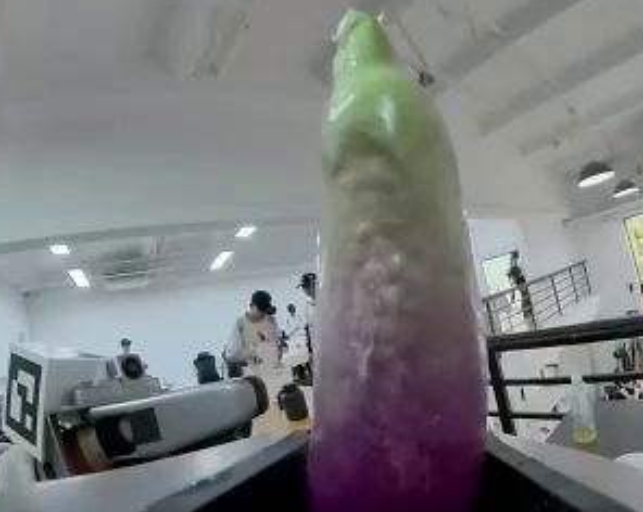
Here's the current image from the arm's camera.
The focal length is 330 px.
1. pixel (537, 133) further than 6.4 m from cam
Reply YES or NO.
NO
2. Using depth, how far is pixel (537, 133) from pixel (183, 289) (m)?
7.346 m
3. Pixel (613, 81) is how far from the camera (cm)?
318.8 cm
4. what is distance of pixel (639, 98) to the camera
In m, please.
3.333 m
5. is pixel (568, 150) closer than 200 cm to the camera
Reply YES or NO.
NO
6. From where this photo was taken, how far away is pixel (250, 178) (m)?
2.610 m
